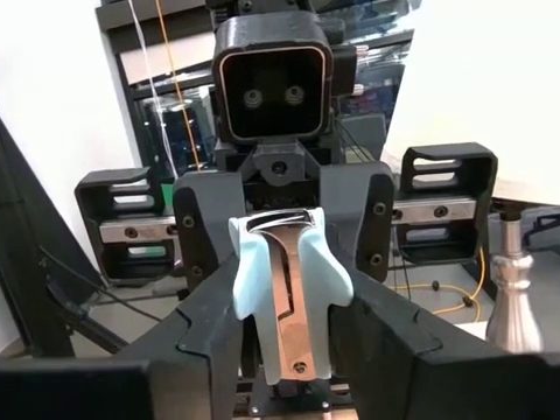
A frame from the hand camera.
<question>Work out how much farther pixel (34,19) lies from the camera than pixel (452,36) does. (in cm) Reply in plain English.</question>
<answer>The range offset of pixel (34,19) beyond pixel (452,36) is 256 centimetres.</answer>
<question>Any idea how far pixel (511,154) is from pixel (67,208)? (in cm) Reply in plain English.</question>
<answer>The real-world distance between pixel (511,154) and pixel (67,208) is approximately 357 centimetres.</answer>
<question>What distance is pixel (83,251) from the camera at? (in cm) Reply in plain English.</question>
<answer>The distance between the camera and pixel (83,251) comes out to 327 centimetres.</answer>
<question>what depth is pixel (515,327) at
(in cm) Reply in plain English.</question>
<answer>In camera coordinates, pixel (515,327) has a depth of 44 centimetres.</answer>
